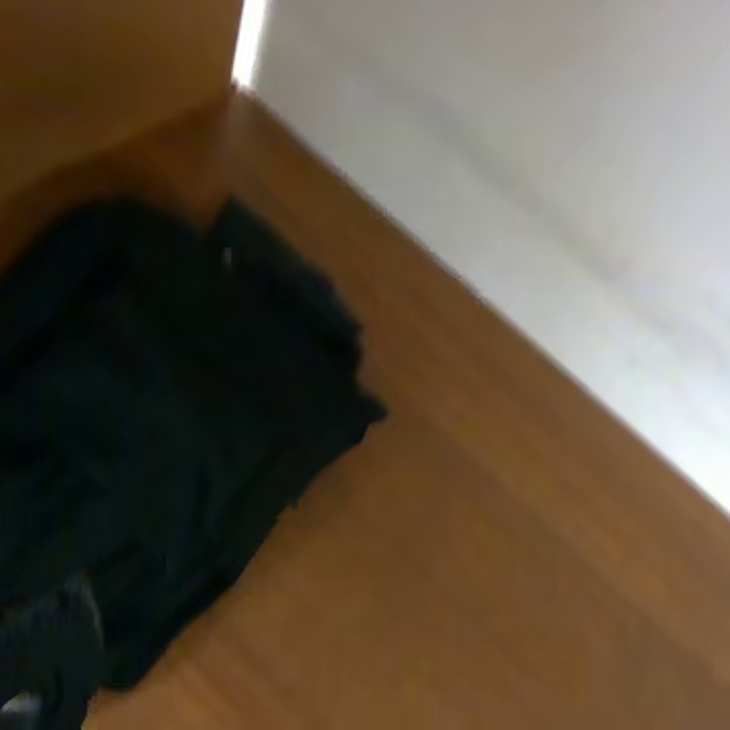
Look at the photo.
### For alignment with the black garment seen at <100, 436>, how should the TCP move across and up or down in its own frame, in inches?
left by 7.8 inches, down by 5.7 inches

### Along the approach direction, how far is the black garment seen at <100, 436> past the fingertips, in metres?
0.273 metres

